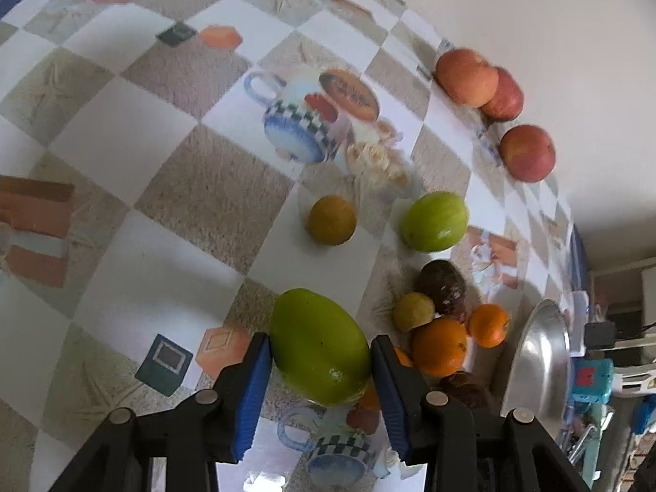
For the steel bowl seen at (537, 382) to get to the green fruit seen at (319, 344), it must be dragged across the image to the left.
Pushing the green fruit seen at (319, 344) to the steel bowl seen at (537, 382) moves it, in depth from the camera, farther
